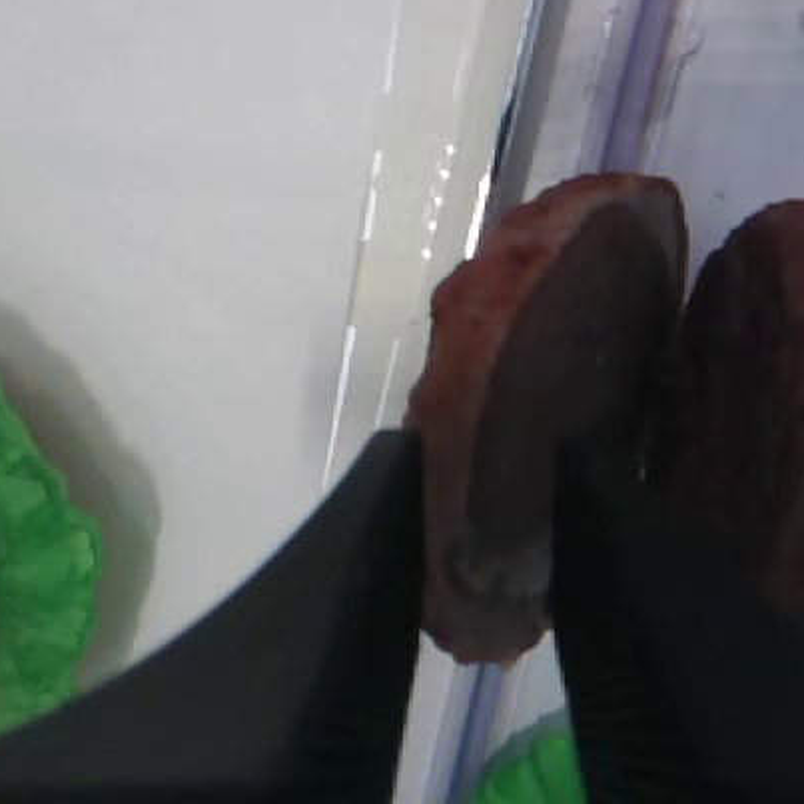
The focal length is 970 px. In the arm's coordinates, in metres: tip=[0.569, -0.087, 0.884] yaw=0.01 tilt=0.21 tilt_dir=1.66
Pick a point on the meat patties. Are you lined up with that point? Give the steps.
Meat patties: at (549, 407)
Going straight down, the gripper lands at: (488, 469)
Gap right in the image ~ 0.009 m
Gap up in the image ~ 0.005 m
Image right, in the arm's axes = (cos(yaw), sin(yaw)) = (cos(0.01), sin(0.01)) = (1.000, 0.010)
Image up, in the arm's axes = (-sin(yaw), cos(yaw)) = (-0.010, 1.000)
Move = gap right * image right + gap up * image up = 0.009 * (1.000, 0.010) + 0.005 * (-0.010, 1.000) = (0.009, 0.005) m
Target = tip + move = (0.569, -0.087) + (0.009, 0.005) = (0.578, -0.082) m
Length of the move = sqrt(0.009**2 + 0.005**2) = 0.010 m
Lined up (within 0.02 m)? 0.010 < 0.02, so yes
